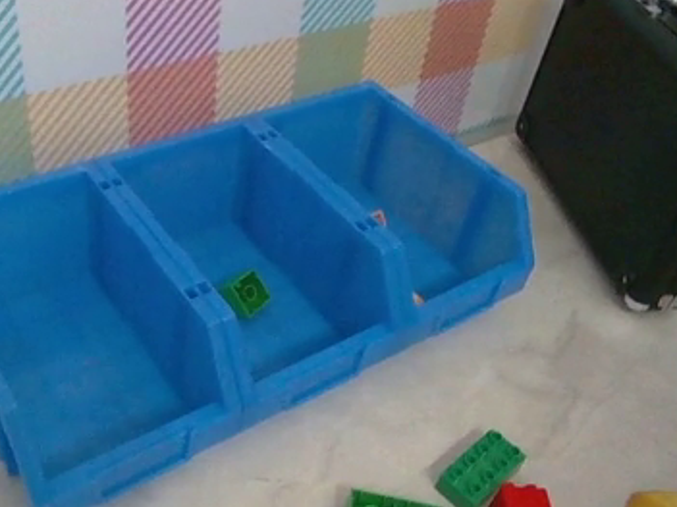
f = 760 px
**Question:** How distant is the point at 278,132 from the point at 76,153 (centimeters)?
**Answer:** ~19.0 cm.

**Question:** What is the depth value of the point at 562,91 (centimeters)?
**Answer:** ~83.6 cm.

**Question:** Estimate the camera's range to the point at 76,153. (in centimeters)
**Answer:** ~62.8 cm.

